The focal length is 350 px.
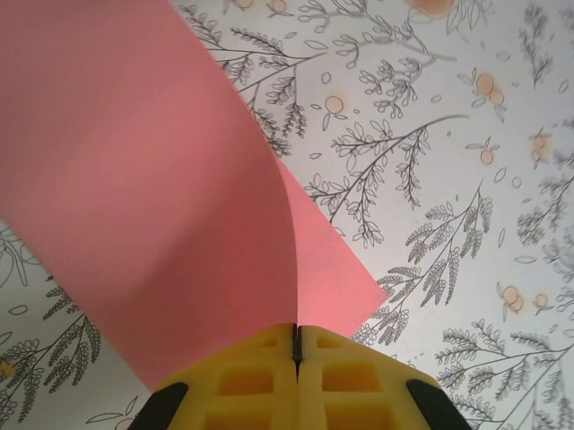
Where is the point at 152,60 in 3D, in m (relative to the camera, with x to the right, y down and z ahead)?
(-0.058, -0.066, 0.147)

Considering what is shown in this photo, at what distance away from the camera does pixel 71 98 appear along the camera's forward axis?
5.36 inches

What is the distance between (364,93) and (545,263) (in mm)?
135

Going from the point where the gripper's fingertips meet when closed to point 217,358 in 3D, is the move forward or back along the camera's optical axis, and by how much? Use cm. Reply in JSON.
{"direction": "back", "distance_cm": 2.1}

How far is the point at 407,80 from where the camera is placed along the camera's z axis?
7.11 inches

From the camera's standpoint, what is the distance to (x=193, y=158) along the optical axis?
14.6cm

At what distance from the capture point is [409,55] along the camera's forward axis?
183 millimetres

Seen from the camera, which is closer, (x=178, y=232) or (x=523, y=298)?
(x=178, y=232)

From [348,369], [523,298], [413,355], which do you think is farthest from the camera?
[523,298]

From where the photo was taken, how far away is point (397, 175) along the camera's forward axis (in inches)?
6.74

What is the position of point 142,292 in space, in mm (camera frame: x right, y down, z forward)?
(-57, 30, 134)

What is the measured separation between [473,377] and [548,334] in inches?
2.04

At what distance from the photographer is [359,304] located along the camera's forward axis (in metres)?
0.157

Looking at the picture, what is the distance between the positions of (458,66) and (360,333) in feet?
0.500

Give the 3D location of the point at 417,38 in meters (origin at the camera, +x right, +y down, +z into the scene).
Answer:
(0.068, -0.095, 0.186)

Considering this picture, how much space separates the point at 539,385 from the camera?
17.6 cm

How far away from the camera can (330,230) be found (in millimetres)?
158

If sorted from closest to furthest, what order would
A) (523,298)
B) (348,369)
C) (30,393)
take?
(348,369) → (30,393) → (523,298)

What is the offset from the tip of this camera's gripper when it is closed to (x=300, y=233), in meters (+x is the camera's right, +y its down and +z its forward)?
(0.003, -0.027, 0.060)

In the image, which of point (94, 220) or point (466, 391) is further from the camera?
point (466, 391)

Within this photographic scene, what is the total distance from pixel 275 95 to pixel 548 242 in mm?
167

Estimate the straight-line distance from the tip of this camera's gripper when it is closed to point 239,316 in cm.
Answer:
5.3

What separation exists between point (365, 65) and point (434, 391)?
157 mm

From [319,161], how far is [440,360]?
11.0 centimetres

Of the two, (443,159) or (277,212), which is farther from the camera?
(443,159)

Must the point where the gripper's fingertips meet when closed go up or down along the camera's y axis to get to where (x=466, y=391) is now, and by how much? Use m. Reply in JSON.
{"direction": "down", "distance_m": 0.050}

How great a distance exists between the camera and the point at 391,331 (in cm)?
15.9
